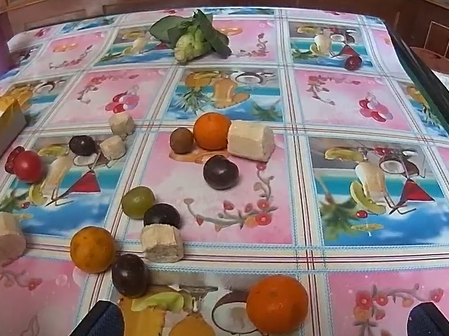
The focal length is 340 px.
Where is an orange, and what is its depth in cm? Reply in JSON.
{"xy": [276, 306], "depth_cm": 17.8}
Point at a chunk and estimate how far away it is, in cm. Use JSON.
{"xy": [252, 139], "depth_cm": 27.4}
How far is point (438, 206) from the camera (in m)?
0.27
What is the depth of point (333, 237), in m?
0.24
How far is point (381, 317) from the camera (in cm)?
20.2
